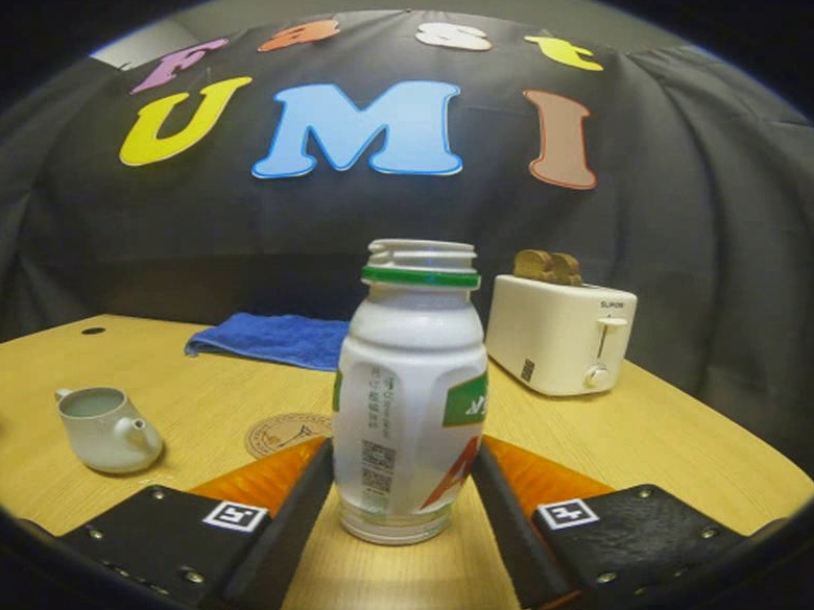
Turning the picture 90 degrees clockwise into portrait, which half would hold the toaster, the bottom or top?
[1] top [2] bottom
2
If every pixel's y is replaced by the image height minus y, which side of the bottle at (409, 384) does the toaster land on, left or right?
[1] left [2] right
2
